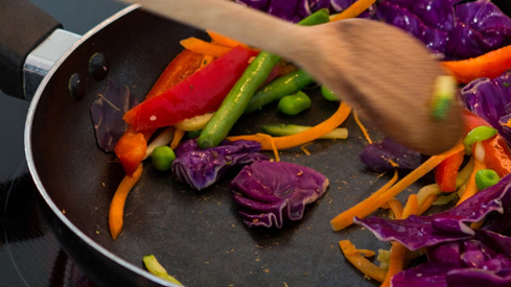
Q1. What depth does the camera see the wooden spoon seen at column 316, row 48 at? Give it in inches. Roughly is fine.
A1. Approximately 25 inches

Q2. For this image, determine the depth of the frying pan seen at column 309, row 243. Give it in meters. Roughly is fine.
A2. Approximately 0.68 meters

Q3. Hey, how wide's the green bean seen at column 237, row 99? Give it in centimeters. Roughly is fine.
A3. Approximately 1 centimeter

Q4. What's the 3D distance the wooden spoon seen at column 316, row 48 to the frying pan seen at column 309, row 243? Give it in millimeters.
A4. Approximately 88 millimeters

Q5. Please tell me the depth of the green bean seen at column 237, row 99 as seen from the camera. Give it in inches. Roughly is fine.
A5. Approximately 29 inches

